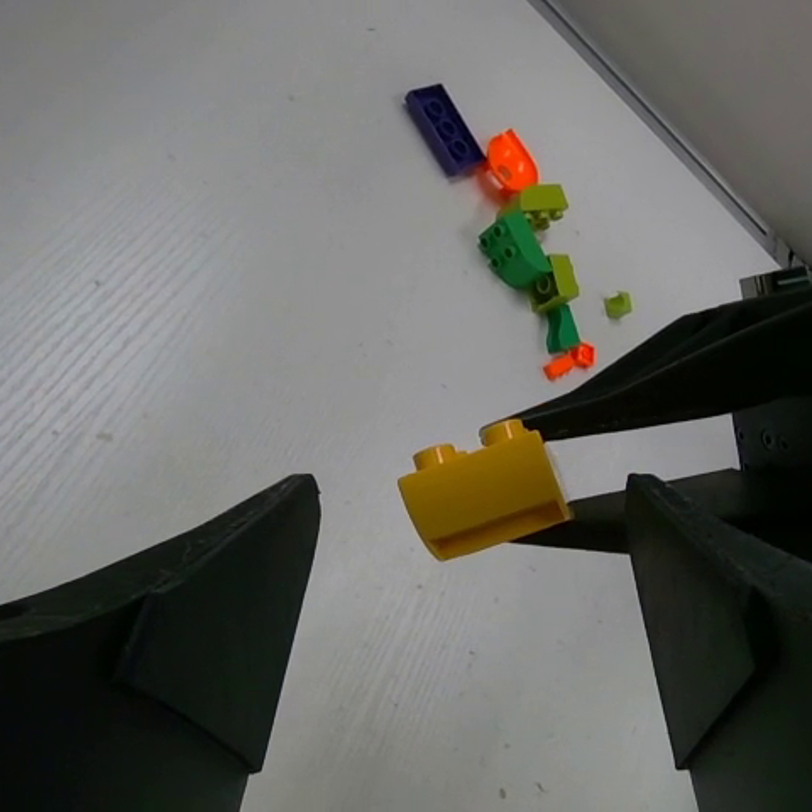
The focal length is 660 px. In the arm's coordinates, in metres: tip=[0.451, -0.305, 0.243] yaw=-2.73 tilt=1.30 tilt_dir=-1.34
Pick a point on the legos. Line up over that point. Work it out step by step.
Legos: at (523, 254)
Going straight down, the gripper lands at: (467, 487)
Error right in the picture ≈ 0.148 m
Error up in the picture ≈ 0.220 m
Picture right, in the arm's axes = (cos(yaw), sin(yaw)) = (cos(-2.73), sin(-2.73)) = (-0.916, -0.400)
Picture up, in the arm's axes = (-sin(yaw), cos(yaw)) = (0.400, -0.916)
Move = error right · picture right + error up · picture up = 0.148 · (-0.916, -0.400) + 0.220 · (0.400, -0.916) = (-0.048, -0.261) m
New position = tip + move = (0.451, -0.305) + (-0.048, -0.261) = (0.403, -0.566) m
Length of the move = √((-0.048)² + (-0.261)²) = 0.265 m
Lined up already (within 0.02 m)? 0.265 ≥ 0.02, so no
